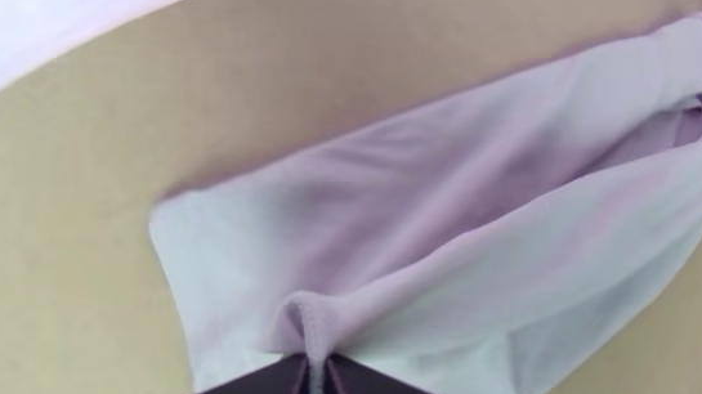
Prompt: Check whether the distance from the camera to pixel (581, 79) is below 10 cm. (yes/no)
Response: No.

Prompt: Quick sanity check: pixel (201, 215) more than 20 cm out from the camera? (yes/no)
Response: Yes.

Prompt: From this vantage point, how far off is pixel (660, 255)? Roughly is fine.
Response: 26 cm.

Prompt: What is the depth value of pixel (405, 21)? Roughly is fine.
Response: 32 cm.

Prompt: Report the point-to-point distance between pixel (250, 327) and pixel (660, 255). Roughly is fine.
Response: 28 cm.

